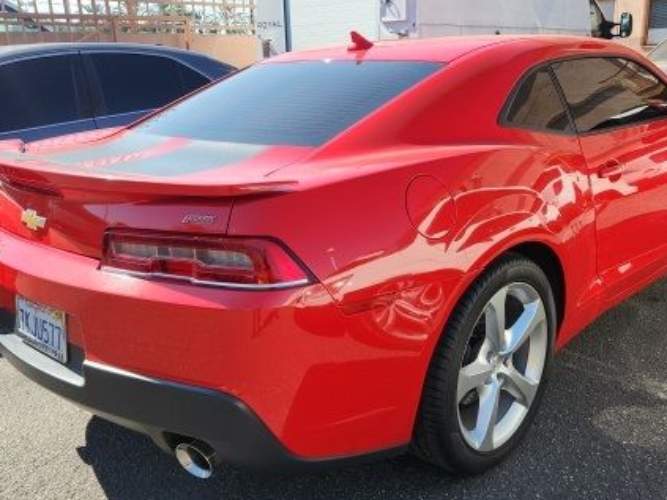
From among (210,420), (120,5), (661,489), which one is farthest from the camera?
(120,5)

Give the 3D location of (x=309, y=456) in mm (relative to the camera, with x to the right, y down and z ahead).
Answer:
(-63, 563, 1893)

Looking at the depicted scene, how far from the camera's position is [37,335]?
2.20 metres

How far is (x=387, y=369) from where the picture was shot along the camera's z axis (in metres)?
1.94

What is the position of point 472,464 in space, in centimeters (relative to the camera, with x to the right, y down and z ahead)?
(46, 71, 227)

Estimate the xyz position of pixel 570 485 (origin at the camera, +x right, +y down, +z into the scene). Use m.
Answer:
(0.80, 0.79, 2.29)

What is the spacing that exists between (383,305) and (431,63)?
3.52ft

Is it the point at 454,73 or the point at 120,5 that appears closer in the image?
the point at 454,73

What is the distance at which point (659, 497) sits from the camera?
2.19 m

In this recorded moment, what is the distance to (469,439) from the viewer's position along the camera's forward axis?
2267 mm

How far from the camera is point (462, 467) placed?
226 centimetres

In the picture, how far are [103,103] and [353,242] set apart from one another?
344cm

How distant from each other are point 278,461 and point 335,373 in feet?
0.92

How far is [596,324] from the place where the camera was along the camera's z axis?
3.52 metres

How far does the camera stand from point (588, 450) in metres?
2.46

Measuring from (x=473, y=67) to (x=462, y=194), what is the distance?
0.62 metres

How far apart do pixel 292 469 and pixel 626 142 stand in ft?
6.62

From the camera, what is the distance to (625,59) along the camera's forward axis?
10.5 feet

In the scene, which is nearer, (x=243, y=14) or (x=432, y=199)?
(x=432, y=199)

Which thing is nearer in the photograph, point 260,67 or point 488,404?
point 488,404

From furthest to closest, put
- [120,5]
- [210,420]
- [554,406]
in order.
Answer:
[120,5], [554,406], [210,420]

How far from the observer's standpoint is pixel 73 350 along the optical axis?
2067 mm

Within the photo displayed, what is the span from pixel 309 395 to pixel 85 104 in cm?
349
